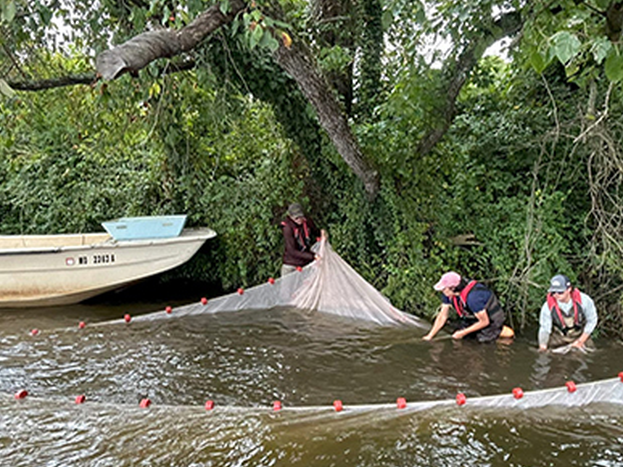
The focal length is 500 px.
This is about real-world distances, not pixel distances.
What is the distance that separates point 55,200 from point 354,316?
20.2ft

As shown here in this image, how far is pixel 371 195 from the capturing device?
6290 millimetres

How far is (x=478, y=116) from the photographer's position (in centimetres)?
633

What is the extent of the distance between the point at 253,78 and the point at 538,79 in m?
3.26

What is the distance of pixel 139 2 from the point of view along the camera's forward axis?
5262 millimetres

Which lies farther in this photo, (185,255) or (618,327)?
(185,255)

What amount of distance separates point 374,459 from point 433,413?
69 cm

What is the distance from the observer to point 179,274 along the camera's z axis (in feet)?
28.5

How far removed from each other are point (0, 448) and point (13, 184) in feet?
24.4

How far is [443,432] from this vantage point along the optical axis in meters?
3.54

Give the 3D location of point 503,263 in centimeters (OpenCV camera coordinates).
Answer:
(220, 33, 570)

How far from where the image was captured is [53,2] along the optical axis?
5.16 metres

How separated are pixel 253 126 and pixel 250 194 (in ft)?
3.50

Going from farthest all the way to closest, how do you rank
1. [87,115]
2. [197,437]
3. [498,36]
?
[87,115] > [498,36] > [197,437]

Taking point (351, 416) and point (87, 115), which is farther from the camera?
point (87, 115)

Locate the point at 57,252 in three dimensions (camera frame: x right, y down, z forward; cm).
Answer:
(-346, 24, 696)

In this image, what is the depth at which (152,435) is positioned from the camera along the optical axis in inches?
139

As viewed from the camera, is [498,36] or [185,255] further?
[185,255]

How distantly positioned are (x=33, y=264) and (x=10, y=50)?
3212 mm

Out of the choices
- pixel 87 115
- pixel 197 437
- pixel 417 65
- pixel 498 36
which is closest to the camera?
pixel 197 437

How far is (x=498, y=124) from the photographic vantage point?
604 centimetres

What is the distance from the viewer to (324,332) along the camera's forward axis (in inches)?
226

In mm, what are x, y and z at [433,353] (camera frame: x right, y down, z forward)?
(1223, 1182, 5001)
